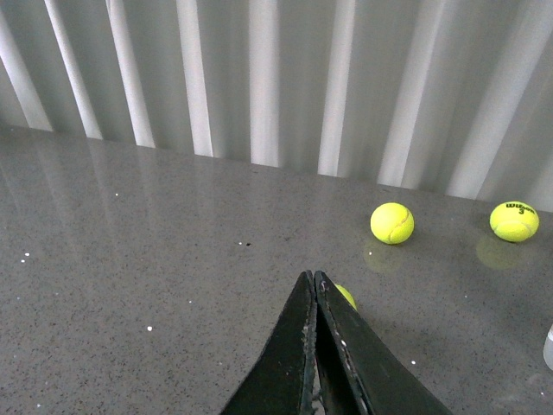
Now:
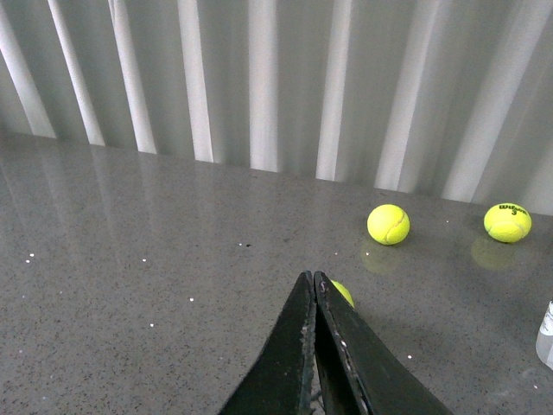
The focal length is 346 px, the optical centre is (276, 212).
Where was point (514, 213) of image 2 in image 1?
[521, 212]
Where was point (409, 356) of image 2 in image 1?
[413, 362]
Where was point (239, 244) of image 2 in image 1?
[239, 243]
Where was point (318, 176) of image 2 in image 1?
[320, 172]
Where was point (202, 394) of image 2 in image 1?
[201, 402]
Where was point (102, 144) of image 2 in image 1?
[99, 138]
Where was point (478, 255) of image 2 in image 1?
[483, 255]
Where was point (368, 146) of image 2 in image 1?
[371, 141]
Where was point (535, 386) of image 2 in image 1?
[542, 394]
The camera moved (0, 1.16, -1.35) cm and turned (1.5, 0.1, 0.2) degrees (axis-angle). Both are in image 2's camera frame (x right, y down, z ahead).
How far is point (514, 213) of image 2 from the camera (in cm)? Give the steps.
In image 1: (521, 212)
Lens distortion: small
With the camera's turn undone = (521, 212) rotated by (-1.5, -0.1, -0.2) degrees = (520, 220)
Disparity in y = 220 - 213 = 7 px, too small to triangulate
Estimated depth ≈ 57.0 cm
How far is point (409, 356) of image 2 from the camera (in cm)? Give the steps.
In image 1: (413, 362)
Lens distortion: small
With the camera's turn undone = (413, 362) rotated by (-1.5, -0.1, -0.2) degrees = (414, 372)
Disparity in y = 372 - 356 = 16 px
Pixels from centre = 372 - 212 = 160 px
Depth = (focal length · move down - pixels from centre · move ahead) / disparity = (346 · 1.16 - 160 · (-1.35)) / 16 = (401.36 - (-216)) / 16 = 617.36 / 16 = 38.6 cm
